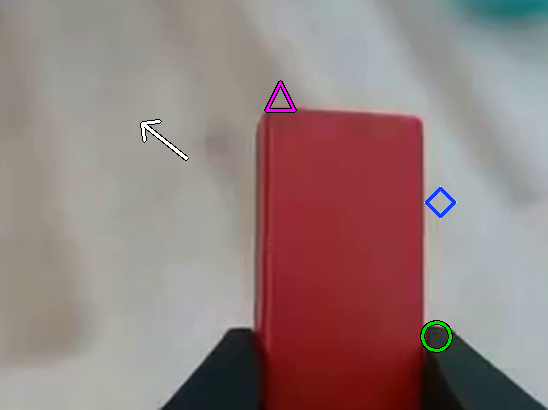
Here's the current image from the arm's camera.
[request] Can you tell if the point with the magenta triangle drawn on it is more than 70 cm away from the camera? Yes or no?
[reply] No.
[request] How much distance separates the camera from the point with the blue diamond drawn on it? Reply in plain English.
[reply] The estimated depth of the point with the blue diamond drawn on it from the camera is 41.3 cm.
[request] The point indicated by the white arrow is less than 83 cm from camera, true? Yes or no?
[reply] Yes.
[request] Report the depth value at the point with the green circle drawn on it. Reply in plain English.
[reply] The image puts the point with the green circle drawn on it at a depth of 10.0 cm.
